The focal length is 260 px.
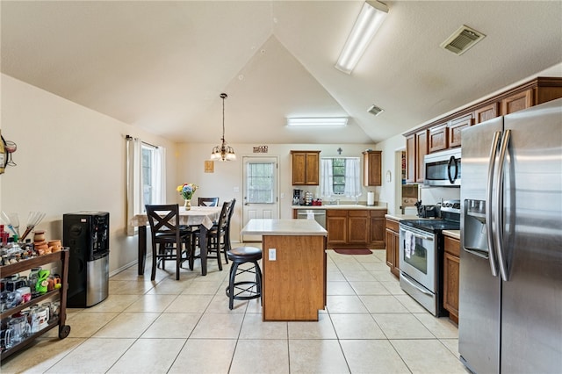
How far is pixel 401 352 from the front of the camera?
6.81 ft

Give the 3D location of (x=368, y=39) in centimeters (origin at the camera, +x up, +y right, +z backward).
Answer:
(149, 88, -262)

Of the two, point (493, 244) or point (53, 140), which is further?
point (53, 140)

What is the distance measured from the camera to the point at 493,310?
1619 mm

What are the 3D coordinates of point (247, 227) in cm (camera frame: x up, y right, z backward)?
(-41, -34, -264)

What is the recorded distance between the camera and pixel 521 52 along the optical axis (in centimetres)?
213

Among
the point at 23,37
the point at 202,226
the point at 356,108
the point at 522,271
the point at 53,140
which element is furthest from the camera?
the point at 356,108

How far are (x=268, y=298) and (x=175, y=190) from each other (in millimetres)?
4265

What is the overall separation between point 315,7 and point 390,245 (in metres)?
3.17

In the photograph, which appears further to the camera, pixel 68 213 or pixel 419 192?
pixel 419 192

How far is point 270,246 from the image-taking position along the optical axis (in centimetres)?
252

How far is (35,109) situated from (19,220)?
109 centimetres

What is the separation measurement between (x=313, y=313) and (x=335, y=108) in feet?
12.1

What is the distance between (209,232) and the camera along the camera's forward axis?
4.24m

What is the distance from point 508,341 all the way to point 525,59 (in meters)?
2.20

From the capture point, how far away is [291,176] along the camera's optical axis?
595cm

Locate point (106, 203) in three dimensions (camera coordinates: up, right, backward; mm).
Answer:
(-227, -2434, -3637)

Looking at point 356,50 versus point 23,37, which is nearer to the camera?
point 23,37

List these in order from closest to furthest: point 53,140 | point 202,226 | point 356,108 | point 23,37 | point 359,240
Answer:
1. point 23,37
2. point 53,140
3. point 202,226
4. point 356,108
5. point 359,240

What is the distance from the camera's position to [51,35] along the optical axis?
85.5 inches

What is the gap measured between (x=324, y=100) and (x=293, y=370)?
13.6 feet

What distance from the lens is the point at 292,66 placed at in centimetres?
400

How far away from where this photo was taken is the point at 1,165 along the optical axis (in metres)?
2.21
